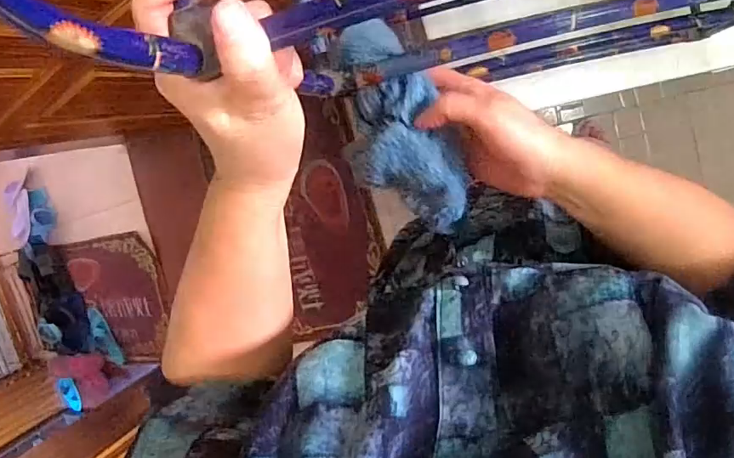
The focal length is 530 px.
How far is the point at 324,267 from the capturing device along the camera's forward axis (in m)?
1.627

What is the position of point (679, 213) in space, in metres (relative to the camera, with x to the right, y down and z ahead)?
(0.216, -0.008, 0.316)

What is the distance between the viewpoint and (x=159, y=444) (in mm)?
278

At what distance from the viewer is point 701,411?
18.9 centimetres

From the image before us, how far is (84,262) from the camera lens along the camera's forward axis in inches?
74.40

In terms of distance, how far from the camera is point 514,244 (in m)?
0.438

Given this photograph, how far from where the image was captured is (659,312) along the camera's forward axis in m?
0.228

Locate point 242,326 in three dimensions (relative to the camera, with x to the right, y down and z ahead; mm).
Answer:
(-79, 63, 325)

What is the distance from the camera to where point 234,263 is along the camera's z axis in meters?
0.298

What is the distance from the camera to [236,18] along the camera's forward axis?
0.603 ft

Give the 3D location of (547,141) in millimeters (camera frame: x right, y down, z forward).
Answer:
(121, -57, 334)

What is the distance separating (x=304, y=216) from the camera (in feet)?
5.245
